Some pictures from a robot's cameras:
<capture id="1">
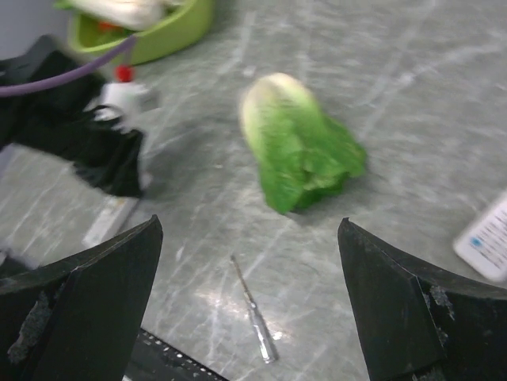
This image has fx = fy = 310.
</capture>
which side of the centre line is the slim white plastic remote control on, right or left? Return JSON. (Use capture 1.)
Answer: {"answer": "right"}
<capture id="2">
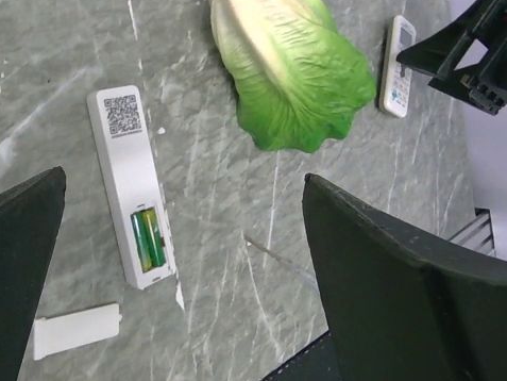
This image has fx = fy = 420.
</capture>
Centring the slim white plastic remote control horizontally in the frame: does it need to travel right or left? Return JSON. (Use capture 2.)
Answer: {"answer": "right"}
